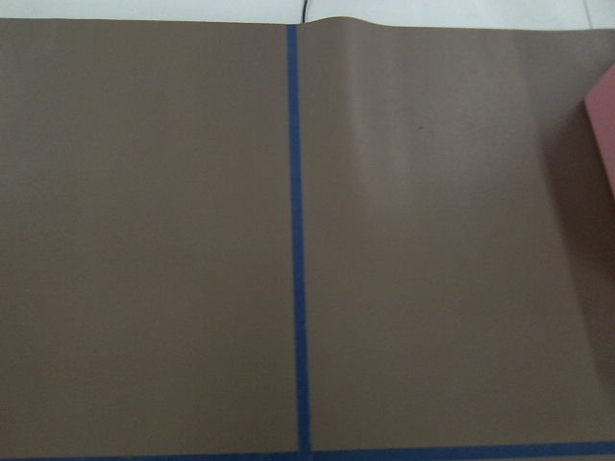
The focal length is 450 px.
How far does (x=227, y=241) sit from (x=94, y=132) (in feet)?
0.53

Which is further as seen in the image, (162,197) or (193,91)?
(193,91)

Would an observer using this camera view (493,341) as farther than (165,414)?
Yes

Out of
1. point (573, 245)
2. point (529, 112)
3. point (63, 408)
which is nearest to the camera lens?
point (63, 408)

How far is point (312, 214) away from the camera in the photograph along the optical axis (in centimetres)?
39.3

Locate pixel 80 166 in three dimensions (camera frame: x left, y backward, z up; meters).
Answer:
(0.202, -0.396, 0.059)

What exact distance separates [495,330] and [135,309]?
0.30 m

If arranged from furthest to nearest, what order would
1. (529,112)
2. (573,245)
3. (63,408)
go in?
(529,112)
(573,245)
(63,408)

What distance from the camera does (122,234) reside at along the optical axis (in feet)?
1.25

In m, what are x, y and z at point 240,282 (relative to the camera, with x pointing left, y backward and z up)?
(0.056, -0.375, -0.042)

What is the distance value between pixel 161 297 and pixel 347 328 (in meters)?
0.15

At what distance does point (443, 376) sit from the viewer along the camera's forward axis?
0.36 meters

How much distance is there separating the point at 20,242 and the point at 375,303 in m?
0.30

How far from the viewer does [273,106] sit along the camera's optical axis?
0.42 meters

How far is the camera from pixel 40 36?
42.9 centimetres

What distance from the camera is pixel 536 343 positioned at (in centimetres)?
37.1

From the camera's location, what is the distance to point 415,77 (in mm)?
436

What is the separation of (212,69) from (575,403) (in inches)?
16.96

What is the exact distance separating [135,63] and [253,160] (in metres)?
0.15

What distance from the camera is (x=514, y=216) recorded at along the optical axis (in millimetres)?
401

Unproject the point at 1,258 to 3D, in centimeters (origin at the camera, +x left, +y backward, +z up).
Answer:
(25.6, -37.1, -2.1)

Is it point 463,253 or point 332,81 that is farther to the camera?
point 332,81

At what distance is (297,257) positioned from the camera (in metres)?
0.38
